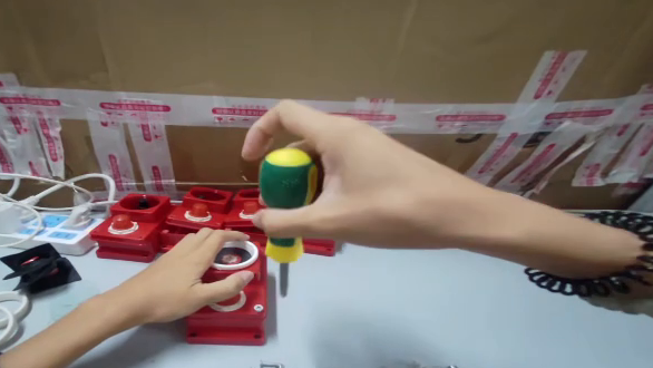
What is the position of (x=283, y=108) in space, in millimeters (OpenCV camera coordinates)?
(-23, -48, 184)

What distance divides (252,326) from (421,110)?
370mm

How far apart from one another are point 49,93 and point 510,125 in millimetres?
551

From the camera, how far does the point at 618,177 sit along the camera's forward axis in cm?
61.3

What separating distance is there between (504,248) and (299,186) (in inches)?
3.52

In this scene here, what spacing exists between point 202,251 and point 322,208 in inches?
6.89

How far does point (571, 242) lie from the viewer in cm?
13.4

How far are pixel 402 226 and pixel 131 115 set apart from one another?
1.276ft

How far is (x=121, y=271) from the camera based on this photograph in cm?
34.6

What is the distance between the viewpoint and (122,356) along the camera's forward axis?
0.236 meters

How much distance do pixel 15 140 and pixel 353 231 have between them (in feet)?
1.629

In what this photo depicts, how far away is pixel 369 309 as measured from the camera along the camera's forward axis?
0.342m

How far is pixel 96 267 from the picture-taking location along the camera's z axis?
1.125 ft

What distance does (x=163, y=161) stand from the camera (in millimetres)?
450

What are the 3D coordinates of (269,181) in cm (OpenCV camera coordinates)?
(-3.0, -0.2, 17.6)

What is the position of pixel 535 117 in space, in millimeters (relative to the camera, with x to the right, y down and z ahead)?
(237, -97, 509)

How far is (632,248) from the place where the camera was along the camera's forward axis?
0.443ft

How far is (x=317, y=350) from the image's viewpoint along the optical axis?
0.913 ft
